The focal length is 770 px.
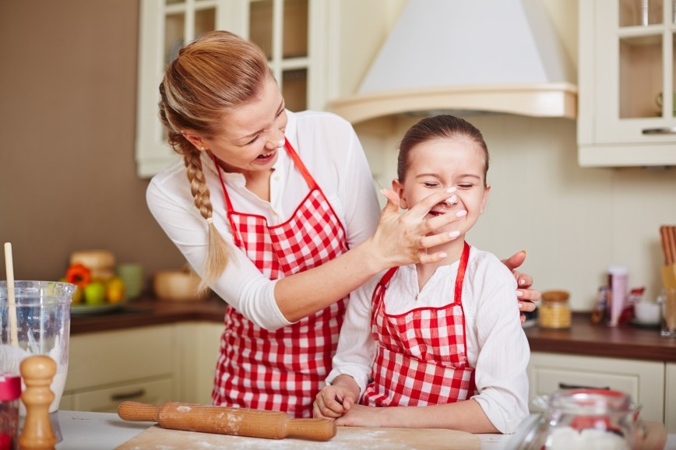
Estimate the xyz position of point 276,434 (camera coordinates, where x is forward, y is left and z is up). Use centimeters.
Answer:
(103, 8, -28)

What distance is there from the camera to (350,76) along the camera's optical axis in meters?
2.81

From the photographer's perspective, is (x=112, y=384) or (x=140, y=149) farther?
(x=140, y=149)

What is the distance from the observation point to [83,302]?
2.71 m

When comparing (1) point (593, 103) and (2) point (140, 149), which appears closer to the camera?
(1) point (593, 103)

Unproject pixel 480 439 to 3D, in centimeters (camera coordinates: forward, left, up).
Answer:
(106, -20, -30)

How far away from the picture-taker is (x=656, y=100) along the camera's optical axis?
2.34 metres

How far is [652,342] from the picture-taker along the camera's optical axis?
6.93 feet

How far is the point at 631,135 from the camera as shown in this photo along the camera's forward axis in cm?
233

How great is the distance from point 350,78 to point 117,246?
1.23 m

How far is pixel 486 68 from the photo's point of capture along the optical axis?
2.46 meters

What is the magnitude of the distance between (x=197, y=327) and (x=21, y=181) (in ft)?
2.85

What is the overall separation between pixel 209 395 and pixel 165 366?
21 centimetres

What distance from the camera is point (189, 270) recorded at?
3174mm

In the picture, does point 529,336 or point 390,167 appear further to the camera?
point 390,167

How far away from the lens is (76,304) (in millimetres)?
2680

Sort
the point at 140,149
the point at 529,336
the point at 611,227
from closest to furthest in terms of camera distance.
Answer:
the point at 529,336 → the point at 611,227 → the point at 140,149

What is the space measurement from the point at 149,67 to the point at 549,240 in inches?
69.1

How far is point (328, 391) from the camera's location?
4.11ft

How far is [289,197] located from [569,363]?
1.09 m

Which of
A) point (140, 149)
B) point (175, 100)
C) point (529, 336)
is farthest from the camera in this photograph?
point (140, 149)

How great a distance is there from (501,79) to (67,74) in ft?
5.62

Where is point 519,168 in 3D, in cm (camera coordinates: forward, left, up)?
(274, -65, 20)
